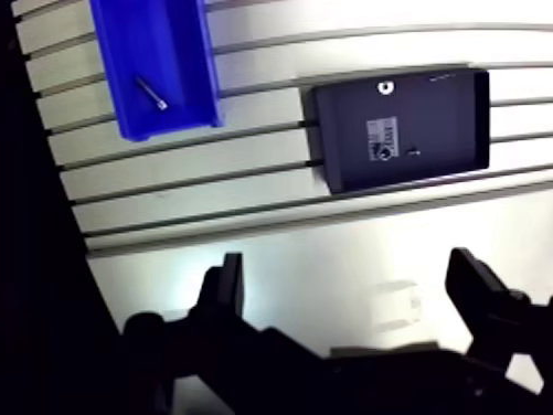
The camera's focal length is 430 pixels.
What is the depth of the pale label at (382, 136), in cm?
51.2
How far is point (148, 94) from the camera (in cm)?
44.8
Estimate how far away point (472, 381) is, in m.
0.080
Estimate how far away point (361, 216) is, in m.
0.534
